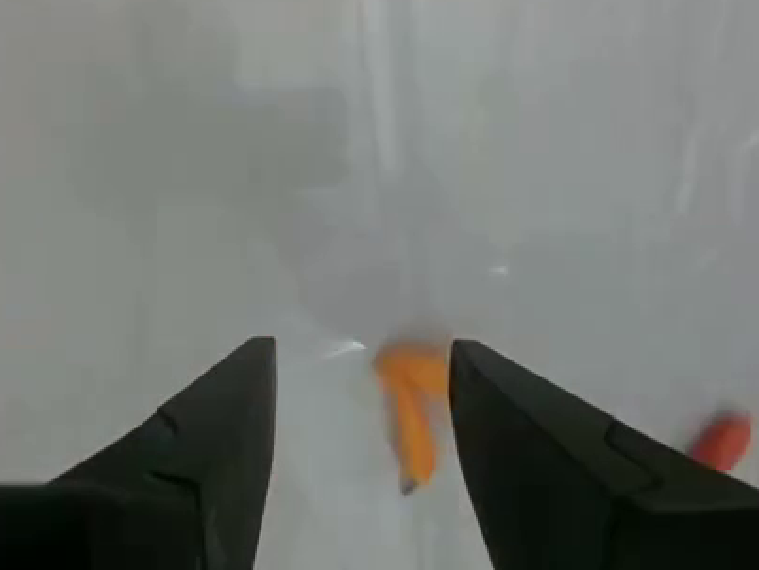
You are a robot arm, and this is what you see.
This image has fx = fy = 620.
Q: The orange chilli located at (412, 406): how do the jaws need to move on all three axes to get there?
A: 1.0 inches right, then 3.0 inches down, then 3.8 inches forward
